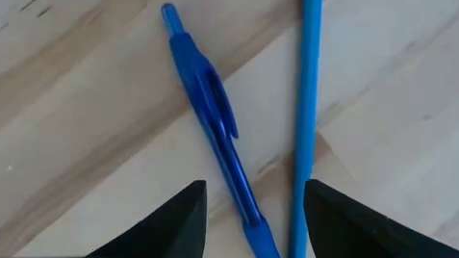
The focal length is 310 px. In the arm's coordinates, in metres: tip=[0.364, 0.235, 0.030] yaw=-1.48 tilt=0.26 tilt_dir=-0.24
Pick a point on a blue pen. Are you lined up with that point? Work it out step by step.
Blue pen: pixel (222, 143)
Going straight down, the gripper lands at: (247, 172)
Offset right in the image ~ -0.012 m
Offset up in the image ~ 0.014 m
Image right, in the arm's axes = (cos(yaw), sin(yaw)) = (cos(-1.48), sin(-1.48)) = (0.091, -0.996)
Image up, in the arm's axes = (-sin(yaw), cos(yaw)) = (0.996, 0.091)
Move = offset right * image right + offset up * image up = -0.012 * (0.091, -0.996) + 0.014 * (0.996, 0.091) = (0.013, 0.013) m
Goal = tip + move = (0.364, 0.235) + (0.013, 0.013) = (0.377, 0.248) m
Distance to move = sqrt(0.013**2 + 0.013**2) = 0.018 m
Lined up (within 0.02 m)? 0.018 < 0.02, so yes
